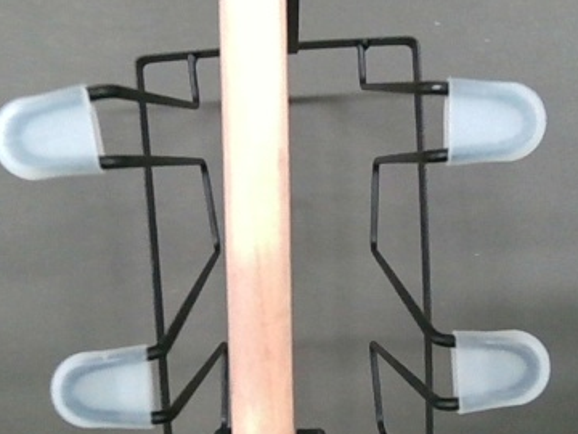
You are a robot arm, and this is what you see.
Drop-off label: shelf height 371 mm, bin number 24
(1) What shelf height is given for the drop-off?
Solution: The shelf height given is 371 mm.
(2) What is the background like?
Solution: It is a plain, dark grey surface.
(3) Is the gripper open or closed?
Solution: Can't tell; no gripper is clearly visible.
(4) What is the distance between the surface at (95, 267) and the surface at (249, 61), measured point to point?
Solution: 0.284 metres
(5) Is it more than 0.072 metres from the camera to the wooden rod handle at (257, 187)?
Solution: Yes
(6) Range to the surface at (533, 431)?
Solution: 0.392 metres
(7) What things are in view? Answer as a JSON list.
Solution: ["black wire rack", "translucent end caps", "wooden bar"]
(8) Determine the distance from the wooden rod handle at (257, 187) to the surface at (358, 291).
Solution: 0.264 metres
